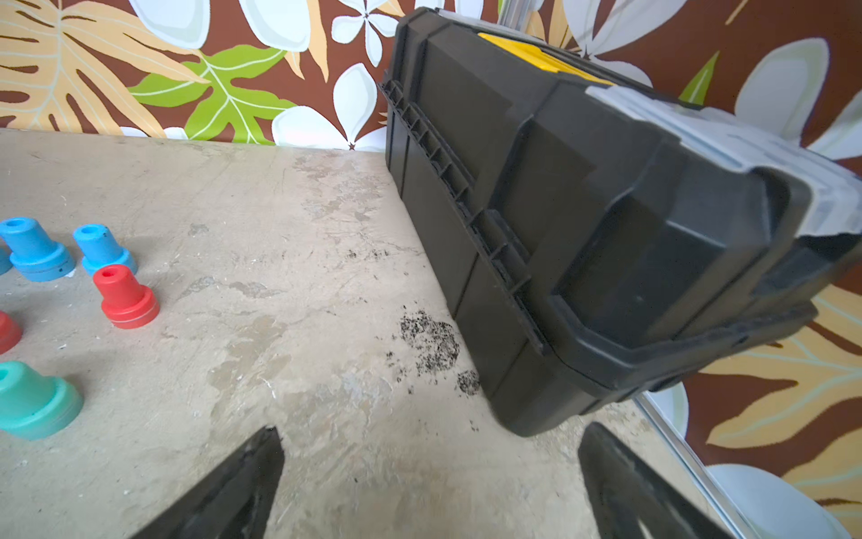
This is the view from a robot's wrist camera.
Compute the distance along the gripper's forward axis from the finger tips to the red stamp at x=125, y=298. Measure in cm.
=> Looks like 10.3 cm.
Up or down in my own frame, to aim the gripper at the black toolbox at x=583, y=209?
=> It's up in the gripper's frame.
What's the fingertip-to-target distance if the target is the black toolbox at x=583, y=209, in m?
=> Looks like 0.102 m.
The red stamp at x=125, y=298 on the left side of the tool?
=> Yes.
